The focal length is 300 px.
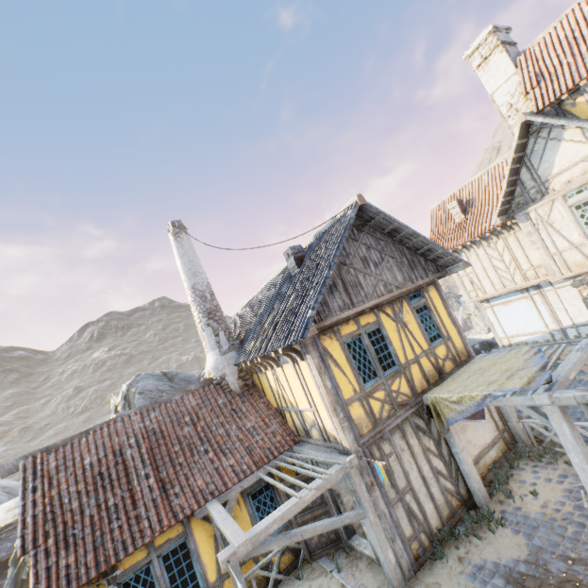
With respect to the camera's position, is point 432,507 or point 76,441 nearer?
point 432,507

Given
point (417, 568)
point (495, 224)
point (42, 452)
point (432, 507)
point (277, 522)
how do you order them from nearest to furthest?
point (277, 522), point (417, 568), point (432, 507), point (42, 452), point (495, 224)

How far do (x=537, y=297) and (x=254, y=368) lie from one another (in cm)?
1338

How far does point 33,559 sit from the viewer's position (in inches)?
260

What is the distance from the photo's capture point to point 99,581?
21.1ft

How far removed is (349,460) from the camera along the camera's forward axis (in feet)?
22.6

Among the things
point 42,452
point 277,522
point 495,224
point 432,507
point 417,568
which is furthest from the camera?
point 495,224

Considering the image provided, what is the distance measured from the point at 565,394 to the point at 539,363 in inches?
60.6

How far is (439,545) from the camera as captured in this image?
24.1 feet

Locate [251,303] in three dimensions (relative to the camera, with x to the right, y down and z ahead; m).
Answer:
(-2.21, 0.48, 15.67)

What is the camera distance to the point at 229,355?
11023 mm

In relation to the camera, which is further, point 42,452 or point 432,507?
point 42,452

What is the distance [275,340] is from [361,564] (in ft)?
20.0

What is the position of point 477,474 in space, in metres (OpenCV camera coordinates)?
(4.86, 4.78, 8.07)

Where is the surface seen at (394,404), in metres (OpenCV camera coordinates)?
(2.65, 2.93, 8.05)

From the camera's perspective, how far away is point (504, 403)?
6.72 metres

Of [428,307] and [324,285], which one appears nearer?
[324,285]

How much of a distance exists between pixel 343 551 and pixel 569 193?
13761 millimetres

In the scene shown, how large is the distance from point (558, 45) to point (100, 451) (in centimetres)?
2046

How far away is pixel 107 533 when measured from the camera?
7.16 metres

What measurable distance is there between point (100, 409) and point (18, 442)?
11.5 m

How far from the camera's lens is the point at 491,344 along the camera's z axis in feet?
66.0

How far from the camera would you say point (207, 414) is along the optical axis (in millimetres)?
10005
